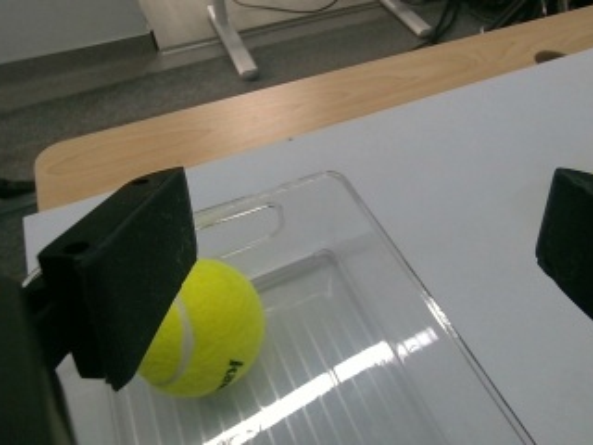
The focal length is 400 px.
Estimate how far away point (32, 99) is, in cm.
134.4
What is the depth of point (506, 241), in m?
0.287
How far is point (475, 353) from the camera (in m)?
0.235
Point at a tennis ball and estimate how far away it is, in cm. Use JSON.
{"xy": [202, 351], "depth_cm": 17.4}
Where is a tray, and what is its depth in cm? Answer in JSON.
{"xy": [365, 375], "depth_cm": 22.3}
